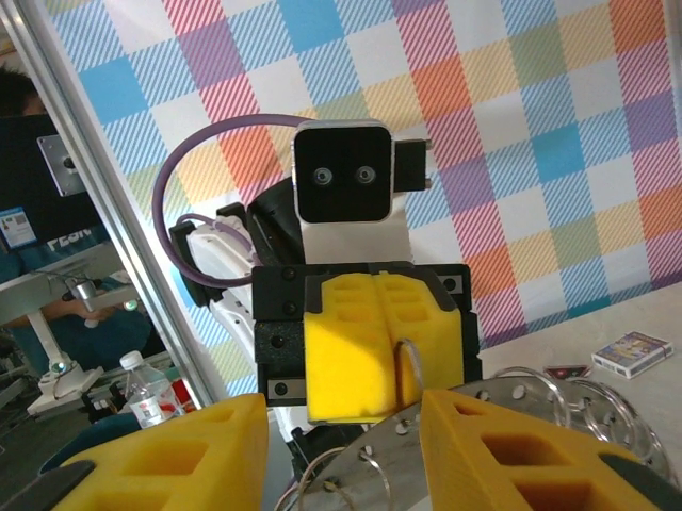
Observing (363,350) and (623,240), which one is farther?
(623,240)

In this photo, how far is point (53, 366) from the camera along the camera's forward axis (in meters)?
1.173

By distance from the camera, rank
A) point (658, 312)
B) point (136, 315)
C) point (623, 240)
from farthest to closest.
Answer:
point (136, 315)
point (623, 240)
point (658, 312)

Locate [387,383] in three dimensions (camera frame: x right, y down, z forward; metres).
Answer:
(0.013, 0.032, 0.107)

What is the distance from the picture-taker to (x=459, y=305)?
19.5cm

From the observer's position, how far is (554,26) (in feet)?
2.299

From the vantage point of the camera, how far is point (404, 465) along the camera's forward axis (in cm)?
9.9

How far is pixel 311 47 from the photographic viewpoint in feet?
2.255

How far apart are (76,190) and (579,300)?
1019 mm

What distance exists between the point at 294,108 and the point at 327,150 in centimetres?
58.0

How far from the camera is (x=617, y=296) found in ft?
2.729

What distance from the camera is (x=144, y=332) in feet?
3.921

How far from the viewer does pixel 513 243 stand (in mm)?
789

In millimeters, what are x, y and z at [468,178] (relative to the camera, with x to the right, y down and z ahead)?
(239, -142, 754)

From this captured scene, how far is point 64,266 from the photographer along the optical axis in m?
0.883

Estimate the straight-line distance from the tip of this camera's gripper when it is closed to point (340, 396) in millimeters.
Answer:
26

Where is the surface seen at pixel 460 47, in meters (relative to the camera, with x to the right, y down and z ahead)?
(0.210, -0.354, 0.701)

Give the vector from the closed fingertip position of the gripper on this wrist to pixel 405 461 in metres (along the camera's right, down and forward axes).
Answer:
(0.015, 0.014, 0.007)

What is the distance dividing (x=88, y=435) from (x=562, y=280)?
39.70 inches

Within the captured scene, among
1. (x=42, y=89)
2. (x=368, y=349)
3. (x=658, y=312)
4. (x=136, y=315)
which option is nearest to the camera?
(x=368, y=349)

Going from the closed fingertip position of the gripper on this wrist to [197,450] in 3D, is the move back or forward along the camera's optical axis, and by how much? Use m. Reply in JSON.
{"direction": "back", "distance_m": 0.022}

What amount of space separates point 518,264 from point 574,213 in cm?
14.0

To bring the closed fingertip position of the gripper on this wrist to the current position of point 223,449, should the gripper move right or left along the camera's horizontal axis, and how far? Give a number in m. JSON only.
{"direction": "left", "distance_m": 0.020}

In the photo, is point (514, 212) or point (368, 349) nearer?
point (368, 349)

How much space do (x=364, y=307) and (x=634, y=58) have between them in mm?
857

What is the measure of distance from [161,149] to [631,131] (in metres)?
0.837
